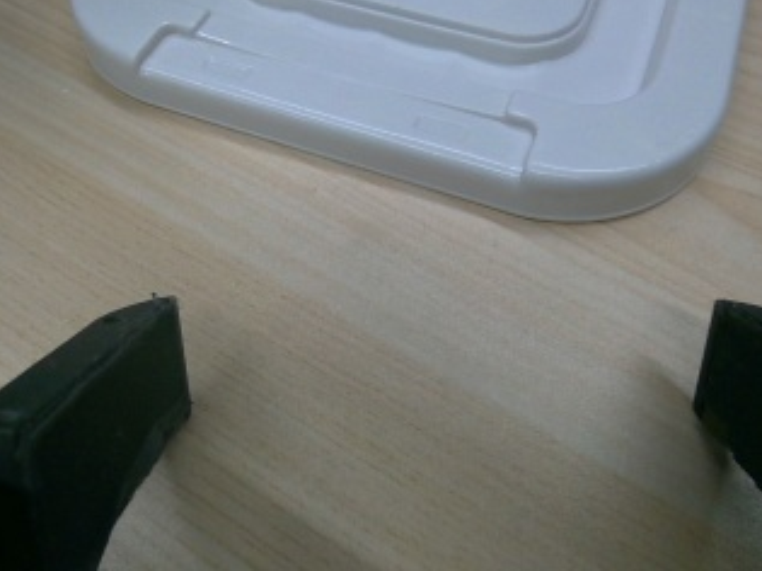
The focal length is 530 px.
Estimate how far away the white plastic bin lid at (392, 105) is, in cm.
12.2
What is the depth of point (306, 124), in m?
0.117
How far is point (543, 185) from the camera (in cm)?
10.7
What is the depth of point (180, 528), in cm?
8.7
